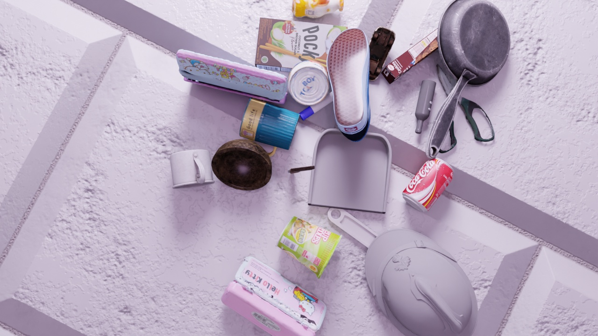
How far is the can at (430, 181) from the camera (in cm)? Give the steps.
Edge pixels: (445, 162), (411, 205)
Physical span: about 11.5 cm
Span in the image = sqrt((445 - 411)^2 + (205 - 162)^2) = 55 px
Focal length: about 430 px
Distance from the camera = focal length * physical span / span in the image = 430 * 11.5 / 55 = 89.9 cm
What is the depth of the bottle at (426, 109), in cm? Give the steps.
Edge pixels: (429, 80), (418, 133)
Physical span: about 11.7 cm
Span in the image = sqrt((429 - 418)^2 + (133 - 80)^2) = 54 px
Distance from the camera = focal length * physical span / span in the image = 430 * 11.7 / 54 = 93.2 cm
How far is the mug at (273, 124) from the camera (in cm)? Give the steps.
Edge pixels: (242, 116), (294, 132)
Physical span: about 11.2 cm
Span in the image = sqrt((294 - 242)^2 + (132 - 116)^2) = 54 px
Distance from the camera = focal length * physical span / span in the image = 430 * 11.2 / 54 = 89.2 cm
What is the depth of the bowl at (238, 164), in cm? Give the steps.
Edge pixels: (211, 164), (271, 164)
Physical span: about 12.3 cm
Span in the image = 271 - 211 = 60 px
Distance from the camera = focal length * physical span / span in the image = 430 * 12.3 / 60 = 88.2 cm
